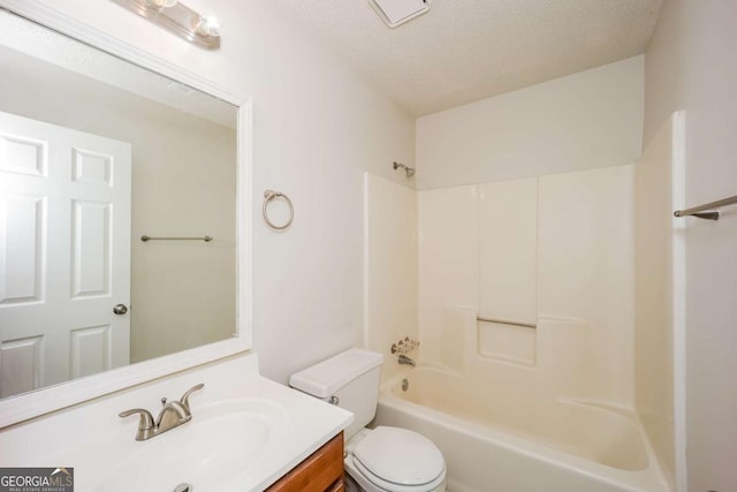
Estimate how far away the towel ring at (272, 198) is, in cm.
130.0
